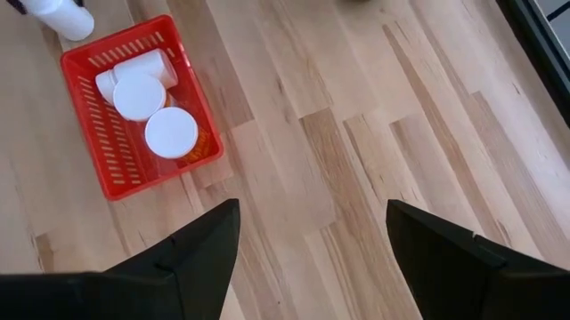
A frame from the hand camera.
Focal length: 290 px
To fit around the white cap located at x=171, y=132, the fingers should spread 45 mm.
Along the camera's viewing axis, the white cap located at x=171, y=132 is 250 mm out.
